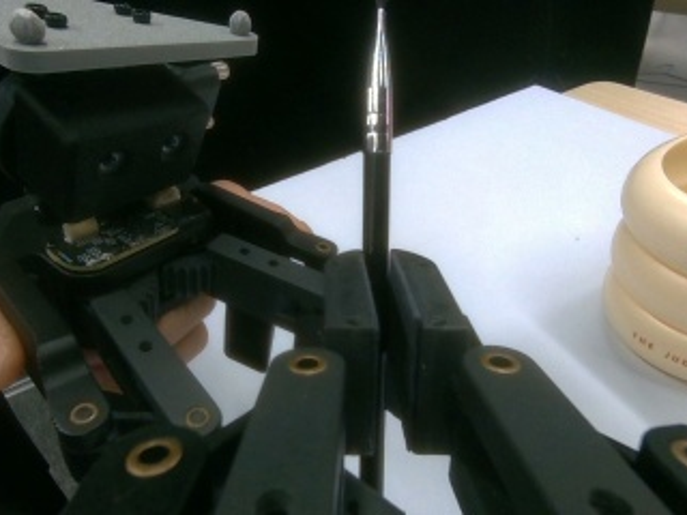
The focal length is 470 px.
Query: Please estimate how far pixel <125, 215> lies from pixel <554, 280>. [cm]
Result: Approx. 26.3 cm.
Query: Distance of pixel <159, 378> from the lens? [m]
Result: Approx. 0.106 m.
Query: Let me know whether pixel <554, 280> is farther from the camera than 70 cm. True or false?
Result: False.
